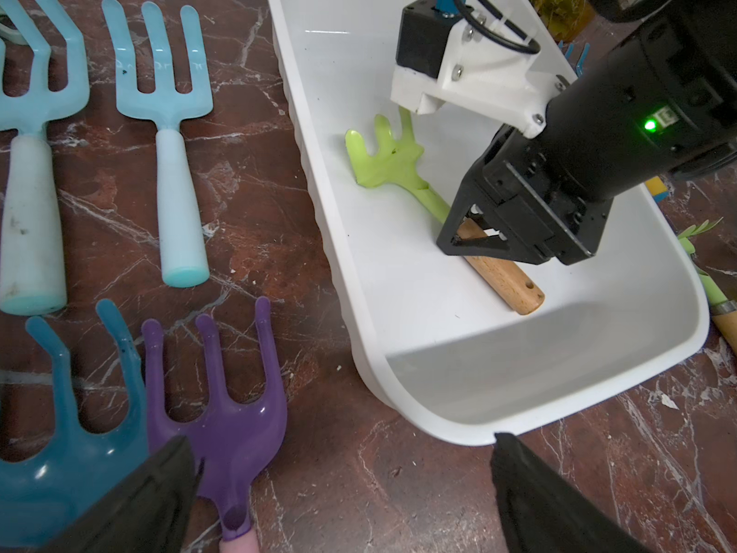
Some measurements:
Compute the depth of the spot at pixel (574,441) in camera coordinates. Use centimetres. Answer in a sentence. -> Measured from the camera, the spot at pixel (574,441) is 24.0 centimetres away.
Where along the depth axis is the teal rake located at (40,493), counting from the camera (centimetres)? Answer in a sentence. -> The camera sees the teal rake located at (40,493) at a depth of 12.8 centimetres.
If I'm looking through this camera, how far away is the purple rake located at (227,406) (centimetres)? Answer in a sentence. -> Relative to the camera, the purple rake located at (227,406) sits at a depth of 16.7 centimetres.
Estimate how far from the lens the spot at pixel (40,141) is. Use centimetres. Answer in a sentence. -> Looking through the camera, the spot at pixel (40,141) is about 17.2 centimetres away.
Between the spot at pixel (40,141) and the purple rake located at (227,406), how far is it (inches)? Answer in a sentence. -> Between the purple rake located at (227,406) and the spot at pixel (40,141), the distance is 7.5 inches.
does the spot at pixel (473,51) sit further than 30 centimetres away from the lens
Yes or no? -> No
